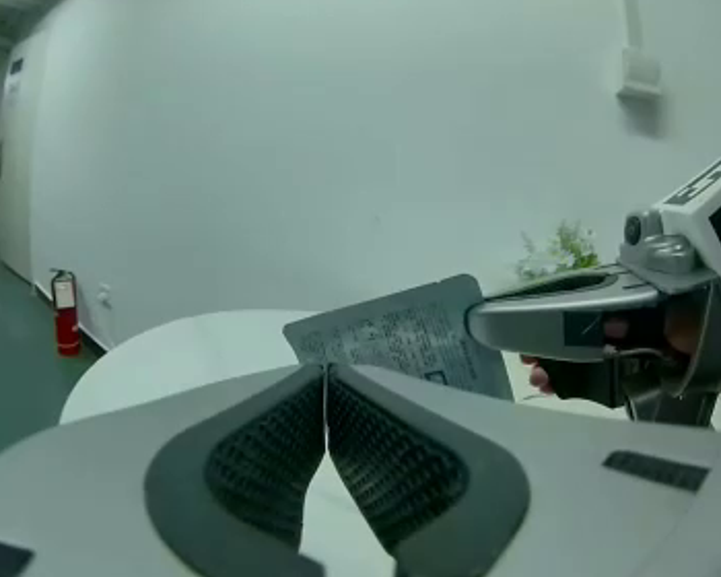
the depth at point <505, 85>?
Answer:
54 centimeters.
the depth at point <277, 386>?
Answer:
9 centimeters.
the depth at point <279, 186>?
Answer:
77 centimeters.
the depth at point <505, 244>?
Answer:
63 centimeters.
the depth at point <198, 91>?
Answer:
79 centimeters.
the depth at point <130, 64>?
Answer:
87 centimeters.
